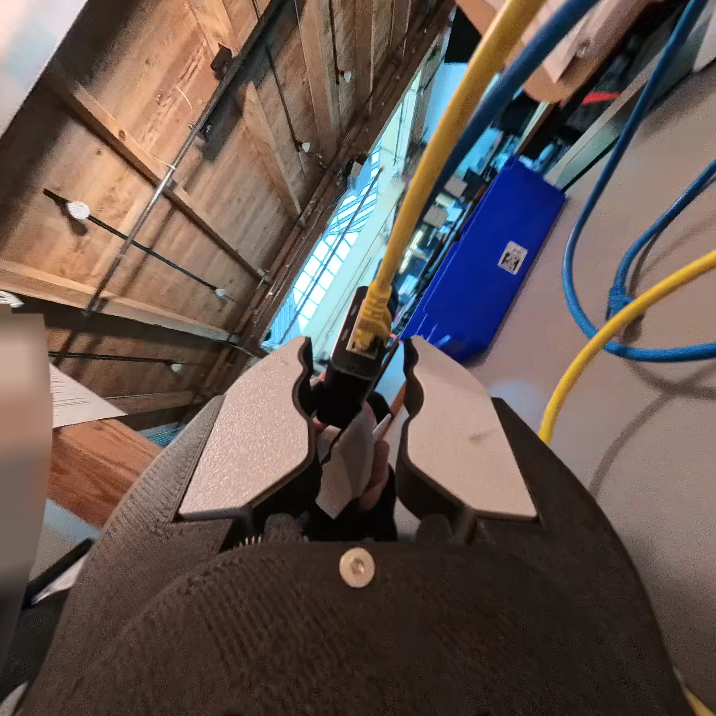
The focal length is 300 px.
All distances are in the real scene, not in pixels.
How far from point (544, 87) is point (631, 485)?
408 mm

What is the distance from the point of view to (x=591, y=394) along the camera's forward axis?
0.187m

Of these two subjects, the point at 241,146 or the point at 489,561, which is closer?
the point at 489,561

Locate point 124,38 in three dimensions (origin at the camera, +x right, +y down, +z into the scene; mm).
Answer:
(-1617, -2219, 2089)

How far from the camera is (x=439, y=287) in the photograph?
15.92 inches

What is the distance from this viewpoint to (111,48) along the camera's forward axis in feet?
6.762

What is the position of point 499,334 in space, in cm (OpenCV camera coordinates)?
(18.8, -3.1, 40.0)

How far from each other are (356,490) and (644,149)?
0.418 meters

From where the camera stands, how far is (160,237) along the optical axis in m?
3.217

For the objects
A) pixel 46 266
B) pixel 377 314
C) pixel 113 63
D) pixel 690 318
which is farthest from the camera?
pixel 46 266

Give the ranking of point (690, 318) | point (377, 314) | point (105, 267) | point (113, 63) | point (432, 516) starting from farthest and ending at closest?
point (105, 267) → point (113, 63) → point (690, 318) → point (377, 314) → point (432, 516)

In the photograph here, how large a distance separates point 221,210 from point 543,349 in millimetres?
4449

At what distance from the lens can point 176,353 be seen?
4.505 m

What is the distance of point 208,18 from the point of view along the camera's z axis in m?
2.373

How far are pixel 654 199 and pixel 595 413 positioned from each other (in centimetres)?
19.0

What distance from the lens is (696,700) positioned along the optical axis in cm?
8.3

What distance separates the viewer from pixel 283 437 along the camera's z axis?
7.8 cm

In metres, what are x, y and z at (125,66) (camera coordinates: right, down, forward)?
(-1.680, -2.111, 2.177)

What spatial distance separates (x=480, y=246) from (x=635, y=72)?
3.770m

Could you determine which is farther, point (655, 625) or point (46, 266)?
point (46, 266)

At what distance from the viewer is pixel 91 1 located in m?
1.860

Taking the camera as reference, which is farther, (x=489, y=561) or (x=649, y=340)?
(x=649, y=340)
